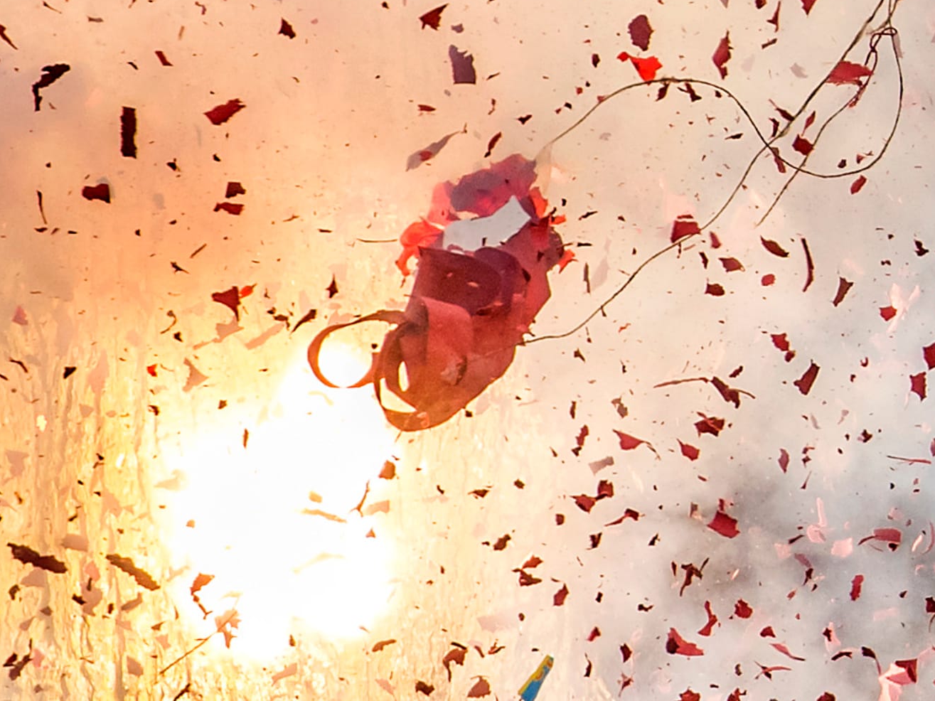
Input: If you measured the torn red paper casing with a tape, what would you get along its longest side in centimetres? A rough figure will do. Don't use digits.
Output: Thirty-two centimetres
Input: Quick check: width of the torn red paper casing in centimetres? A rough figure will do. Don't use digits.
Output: Sixteen centimetres
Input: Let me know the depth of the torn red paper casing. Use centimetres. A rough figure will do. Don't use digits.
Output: One hundred seven centimetres
